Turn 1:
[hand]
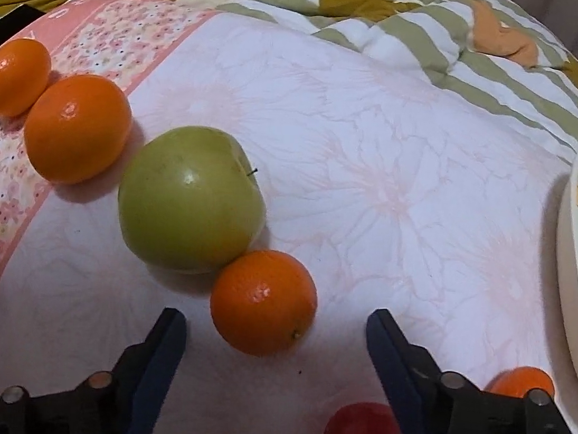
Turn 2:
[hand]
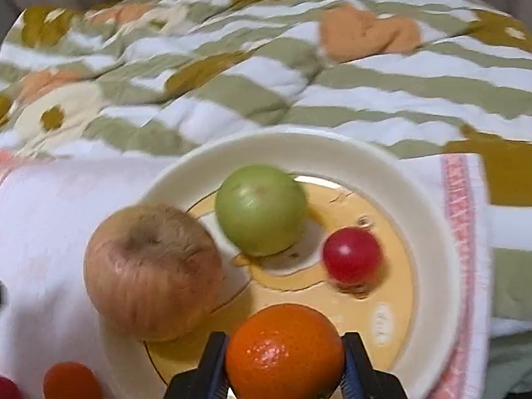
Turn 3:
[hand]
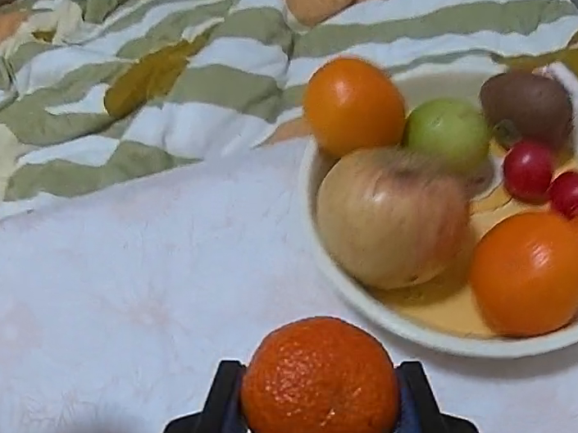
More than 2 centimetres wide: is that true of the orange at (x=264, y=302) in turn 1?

Yes

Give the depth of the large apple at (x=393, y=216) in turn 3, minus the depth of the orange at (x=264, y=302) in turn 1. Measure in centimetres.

11.1 centimetres

